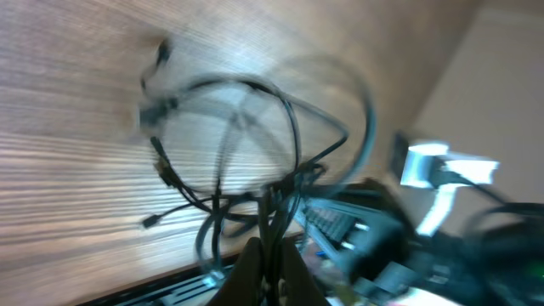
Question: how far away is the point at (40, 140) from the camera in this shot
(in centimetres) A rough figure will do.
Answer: 23 cm.

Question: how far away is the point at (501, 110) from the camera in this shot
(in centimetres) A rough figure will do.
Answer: 76 cm.

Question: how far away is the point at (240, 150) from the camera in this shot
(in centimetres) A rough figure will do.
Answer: 41 cm.

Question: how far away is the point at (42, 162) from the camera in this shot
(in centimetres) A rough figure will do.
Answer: 24 cm.

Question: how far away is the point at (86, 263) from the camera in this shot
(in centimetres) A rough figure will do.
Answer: 32 cm.

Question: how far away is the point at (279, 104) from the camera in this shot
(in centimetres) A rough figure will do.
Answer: 41 cm.

